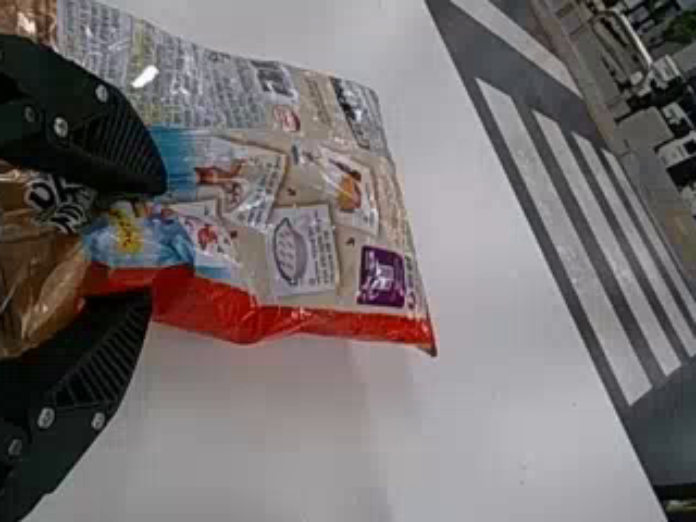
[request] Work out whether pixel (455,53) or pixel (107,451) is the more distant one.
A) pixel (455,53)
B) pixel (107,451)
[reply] A
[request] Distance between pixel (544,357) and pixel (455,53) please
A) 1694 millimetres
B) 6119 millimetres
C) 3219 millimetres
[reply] C
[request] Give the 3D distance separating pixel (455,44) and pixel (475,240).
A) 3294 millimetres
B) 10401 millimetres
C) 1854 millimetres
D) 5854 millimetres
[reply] A
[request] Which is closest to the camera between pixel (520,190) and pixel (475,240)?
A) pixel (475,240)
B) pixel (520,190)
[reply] A
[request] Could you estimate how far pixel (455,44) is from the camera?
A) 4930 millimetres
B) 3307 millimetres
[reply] B
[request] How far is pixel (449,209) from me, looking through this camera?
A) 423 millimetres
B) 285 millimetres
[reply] A
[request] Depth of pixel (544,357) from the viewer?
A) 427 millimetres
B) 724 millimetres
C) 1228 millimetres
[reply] A
